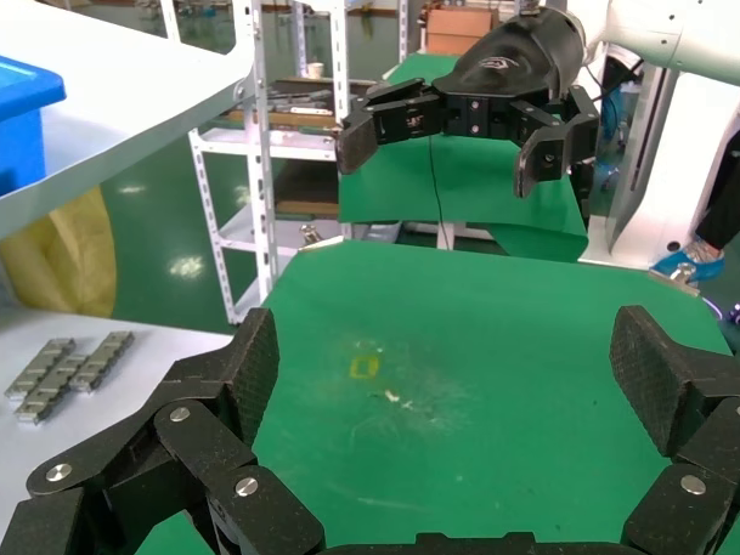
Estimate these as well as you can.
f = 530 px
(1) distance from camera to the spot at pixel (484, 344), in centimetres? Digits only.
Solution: 64.1
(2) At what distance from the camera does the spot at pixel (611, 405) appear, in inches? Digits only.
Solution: 21.9
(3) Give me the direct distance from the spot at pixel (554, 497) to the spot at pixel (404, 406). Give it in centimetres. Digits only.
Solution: 17.2
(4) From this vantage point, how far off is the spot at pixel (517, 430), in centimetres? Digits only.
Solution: 52.8
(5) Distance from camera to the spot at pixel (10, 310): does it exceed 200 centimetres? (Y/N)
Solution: N.
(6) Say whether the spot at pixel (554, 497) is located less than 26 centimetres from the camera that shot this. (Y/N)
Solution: N.
